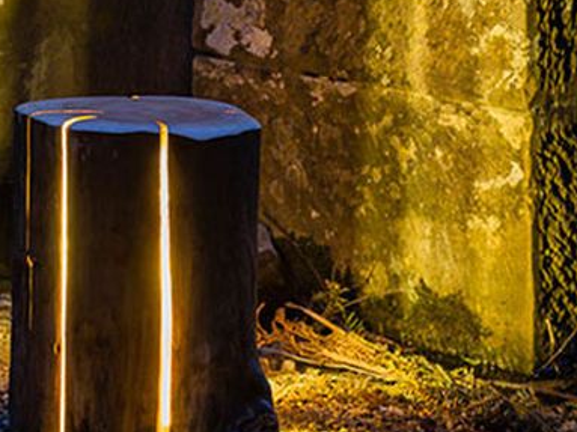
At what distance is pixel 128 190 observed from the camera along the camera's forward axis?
3.99 metres

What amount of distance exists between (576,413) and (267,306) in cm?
102

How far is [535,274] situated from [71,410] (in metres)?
1.49

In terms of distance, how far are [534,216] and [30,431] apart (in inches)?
59.5

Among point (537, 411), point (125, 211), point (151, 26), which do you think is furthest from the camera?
point (151, 26)

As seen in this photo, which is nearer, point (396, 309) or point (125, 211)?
point (125, 211)

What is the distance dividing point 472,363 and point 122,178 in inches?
61.4

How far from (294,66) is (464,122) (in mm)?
512

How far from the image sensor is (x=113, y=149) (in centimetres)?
398

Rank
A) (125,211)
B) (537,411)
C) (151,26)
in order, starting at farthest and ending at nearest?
(151,26), (537,411), (125,211)

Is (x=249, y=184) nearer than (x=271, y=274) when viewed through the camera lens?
Yes

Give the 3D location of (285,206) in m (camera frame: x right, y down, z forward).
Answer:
(-0.01, -0.02, 5.58)

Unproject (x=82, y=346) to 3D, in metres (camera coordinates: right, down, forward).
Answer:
(-0.39, 0.25, 4.05)

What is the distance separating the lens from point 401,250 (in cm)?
539

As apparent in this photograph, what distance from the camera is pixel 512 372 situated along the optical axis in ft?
17.2

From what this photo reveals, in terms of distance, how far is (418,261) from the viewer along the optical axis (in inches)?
211

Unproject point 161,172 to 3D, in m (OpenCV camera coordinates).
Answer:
(-0.24, -0.08, 3.99)

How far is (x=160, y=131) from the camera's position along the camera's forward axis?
3.99 m

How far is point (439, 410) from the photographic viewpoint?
190 inches

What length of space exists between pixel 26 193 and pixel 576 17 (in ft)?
5.45

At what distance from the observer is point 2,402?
4.64m

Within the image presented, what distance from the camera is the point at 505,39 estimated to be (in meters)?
5.08

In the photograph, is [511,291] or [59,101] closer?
[59,101]
